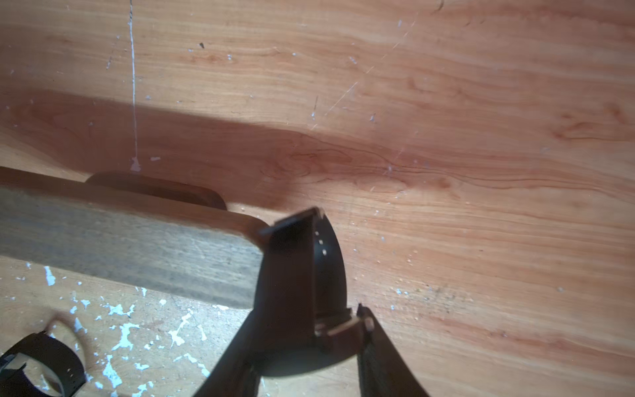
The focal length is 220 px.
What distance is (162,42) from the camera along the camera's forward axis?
19.9cm

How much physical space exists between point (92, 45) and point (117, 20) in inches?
1.27

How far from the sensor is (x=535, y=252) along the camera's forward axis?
184 mm

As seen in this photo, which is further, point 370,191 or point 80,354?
point 80,354

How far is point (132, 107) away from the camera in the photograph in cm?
20.5

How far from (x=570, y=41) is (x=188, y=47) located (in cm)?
31.4

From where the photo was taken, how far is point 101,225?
0.396 feet

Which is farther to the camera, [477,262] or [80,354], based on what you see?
[80,354]

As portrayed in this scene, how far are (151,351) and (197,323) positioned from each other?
0.055 meters

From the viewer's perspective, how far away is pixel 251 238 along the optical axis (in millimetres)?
114

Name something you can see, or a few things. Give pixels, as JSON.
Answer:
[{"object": "dark watch", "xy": [295, 261]}]

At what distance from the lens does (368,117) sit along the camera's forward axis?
18.9 centimetres

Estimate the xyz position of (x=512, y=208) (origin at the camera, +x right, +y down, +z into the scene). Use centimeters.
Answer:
(16.7, 1.2, 18.4)

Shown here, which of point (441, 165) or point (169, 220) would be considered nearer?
point (169, 220)

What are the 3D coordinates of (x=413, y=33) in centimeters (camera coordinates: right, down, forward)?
(8.4, -12.3, 18.3)

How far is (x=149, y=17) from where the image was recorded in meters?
0.199

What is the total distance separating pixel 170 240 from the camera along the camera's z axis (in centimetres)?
11.8

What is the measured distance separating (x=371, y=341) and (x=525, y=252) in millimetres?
192
